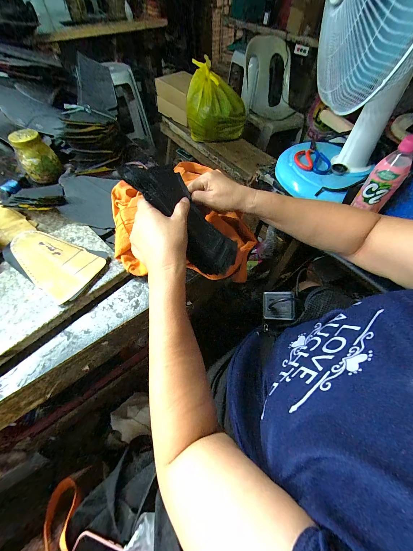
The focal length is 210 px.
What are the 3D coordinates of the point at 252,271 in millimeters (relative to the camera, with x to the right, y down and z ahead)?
(251, -23, 1149)

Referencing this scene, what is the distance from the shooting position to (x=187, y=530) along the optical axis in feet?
0.555

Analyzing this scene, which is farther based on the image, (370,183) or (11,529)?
(11,529)

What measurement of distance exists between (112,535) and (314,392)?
0.378 meters

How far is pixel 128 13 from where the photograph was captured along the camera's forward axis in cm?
164.9

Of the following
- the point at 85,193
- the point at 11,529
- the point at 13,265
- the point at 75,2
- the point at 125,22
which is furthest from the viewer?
the point at 125,22

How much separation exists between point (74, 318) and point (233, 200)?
30.6cm

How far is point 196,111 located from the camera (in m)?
0.967

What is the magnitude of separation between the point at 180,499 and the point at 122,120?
2.419m

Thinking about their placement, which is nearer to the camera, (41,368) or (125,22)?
(41,368)

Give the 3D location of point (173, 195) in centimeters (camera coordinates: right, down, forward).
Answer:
(-4.9, -11.7, 31.1)

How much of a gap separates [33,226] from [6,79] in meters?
0.395

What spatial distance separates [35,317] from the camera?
29.9 cm

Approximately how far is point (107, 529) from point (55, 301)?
0.346 m

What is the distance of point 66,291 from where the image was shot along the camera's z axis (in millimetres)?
322

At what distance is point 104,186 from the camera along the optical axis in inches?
17.53

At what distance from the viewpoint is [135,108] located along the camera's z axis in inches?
70.44

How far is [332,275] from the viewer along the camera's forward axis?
2.817ft

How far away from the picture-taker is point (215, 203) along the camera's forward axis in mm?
336

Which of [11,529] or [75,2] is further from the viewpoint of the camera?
[75,2]

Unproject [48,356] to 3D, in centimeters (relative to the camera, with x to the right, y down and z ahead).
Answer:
(-21.9, 11.2, 29.2)

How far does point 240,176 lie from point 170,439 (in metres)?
1.032

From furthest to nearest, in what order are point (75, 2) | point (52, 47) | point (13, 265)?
point (75, 2) → point (52, 47) → point (13, 265)
